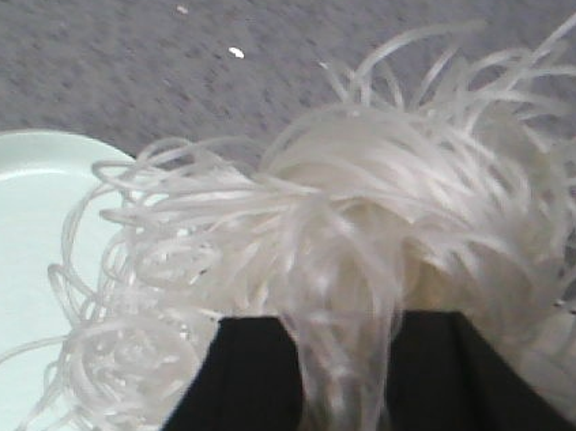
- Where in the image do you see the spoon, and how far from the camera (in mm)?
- I'd need a view that shows the spoon, and this one doesn't.
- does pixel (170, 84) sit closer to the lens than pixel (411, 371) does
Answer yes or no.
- No.
